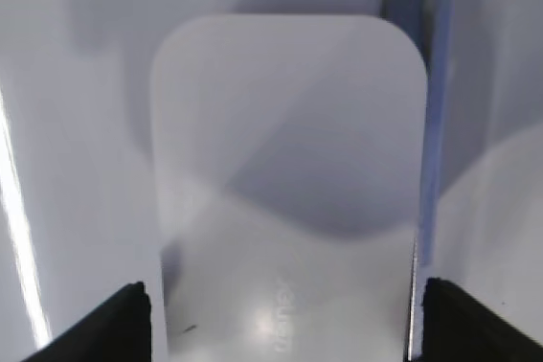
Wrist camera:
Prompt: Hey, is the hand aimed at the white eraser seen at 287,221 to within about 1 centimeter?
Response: No.

